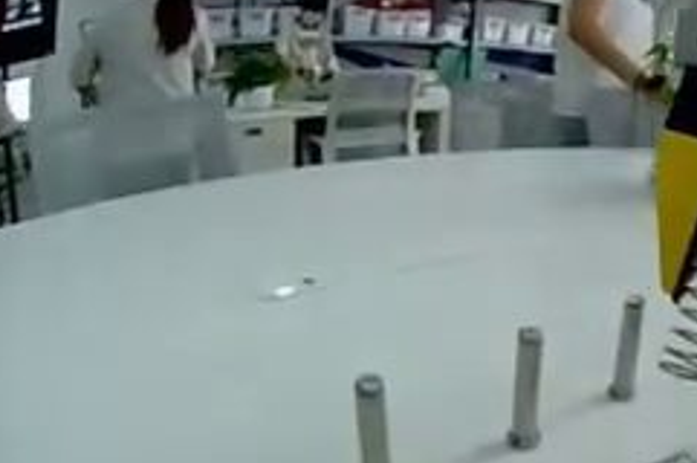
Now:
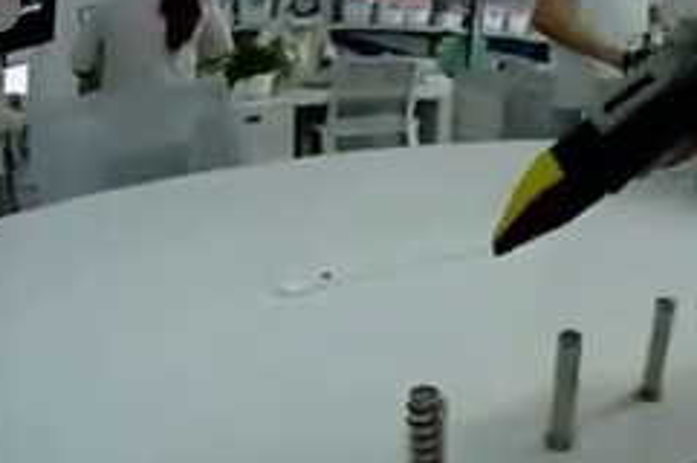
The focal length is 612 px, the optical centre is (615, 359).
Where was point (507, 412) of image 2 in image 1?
[471, 411]
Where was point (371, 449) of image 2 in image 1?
[334, 447]
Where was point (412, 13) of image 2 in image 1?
[413, 25]
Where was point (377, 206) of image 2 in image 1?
[365, 214]
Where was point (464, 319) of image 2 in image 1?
[439, 321]
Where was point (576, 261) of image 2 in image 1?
[559, 264]
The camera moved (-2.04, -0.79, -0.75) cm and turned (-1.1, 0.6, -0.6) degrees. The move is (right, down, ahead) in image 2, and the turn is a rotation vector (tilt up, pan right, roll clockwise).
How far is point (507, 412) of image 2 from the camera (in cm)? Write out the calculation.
Same point in image 1: (471, 411)
Lens distortion: small
With the camera's turn undone = (471, 411) rotated by (1.1, -0.6, 0.6) degrees = (464, 398)
Disparity in x = 464 - 507 = -43 px
Pixels from centre = 464 - 615 = -151 px
Depth = (focal length · move right - pixels from centre · move ahead) / disparity = (612 · (-2.04) - (-151) · (-0.75)) / (-43) = (-1248.48 - 113.25) / (-43) = -1361.73 / (-43) = 31.7 cm
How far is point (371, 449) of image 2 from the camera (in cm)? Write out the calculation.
Same point in image 1: (334, 447)
Lens distortion: too large to triangulate
Depth by eye ≈ 27.4 cm
